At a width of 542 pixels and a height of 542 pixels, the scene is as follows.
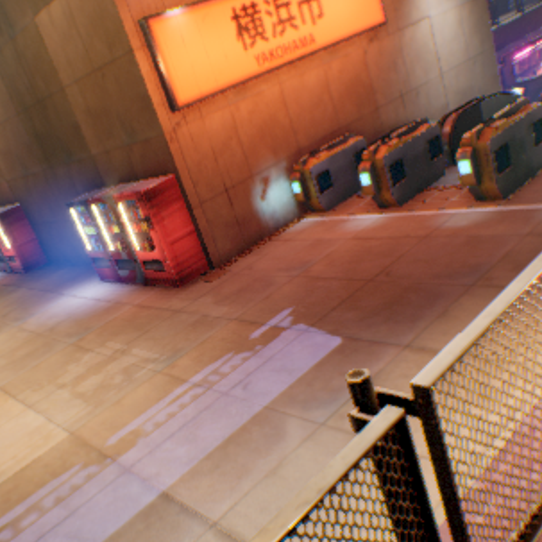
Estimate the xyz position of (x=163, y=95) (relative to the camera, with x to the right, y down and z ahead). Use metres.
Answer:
(-2.03, -3.22, 10.53)

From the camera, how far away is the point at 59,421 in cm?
741

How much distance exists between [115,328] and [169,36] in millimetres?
5350

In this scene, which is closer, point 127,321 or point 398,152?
point 127,321

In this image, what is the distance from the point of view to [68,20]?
431 inches

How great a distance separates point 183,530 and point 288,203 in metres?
8.90

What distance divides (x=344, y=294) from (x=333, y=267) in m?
1.18

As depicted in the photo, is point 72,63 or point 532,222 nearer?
point 532,222

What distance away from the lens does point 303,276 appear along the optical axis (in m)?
9.66

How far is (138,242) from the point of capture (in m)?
11.6

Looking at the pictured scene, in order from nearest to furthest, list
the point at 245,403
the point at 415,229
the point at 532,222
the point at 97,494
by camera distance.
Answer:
the point at 97,494 < the point at 245,403 < the point at 532,222 < the point at 415,229

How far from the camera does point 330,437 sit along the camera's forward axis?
18.2ft

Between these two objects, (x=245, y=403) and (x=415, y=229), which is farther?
(x=415, y=229)

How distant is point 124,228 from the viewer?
451 inches

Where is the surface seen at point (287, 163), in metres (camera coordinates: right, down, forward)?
(0.26, -2.32, 12.78)

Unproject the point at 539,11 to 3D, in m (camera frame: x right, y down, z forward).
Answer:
(12.40, -12.22, 29.97)

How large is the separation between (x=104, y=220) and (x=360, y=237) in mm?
5498

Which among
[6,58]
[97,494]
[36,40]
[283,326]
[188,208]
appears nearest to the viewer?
[97,494]

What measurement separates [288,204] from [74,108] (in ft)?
17.0

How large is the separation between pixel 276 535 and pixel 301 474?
3680mm

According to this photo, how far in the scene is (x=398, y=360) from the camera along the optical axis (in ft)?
21.2

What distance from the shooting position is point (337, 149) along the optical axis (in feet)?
42.6

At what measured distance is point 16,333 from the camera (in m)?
11.7
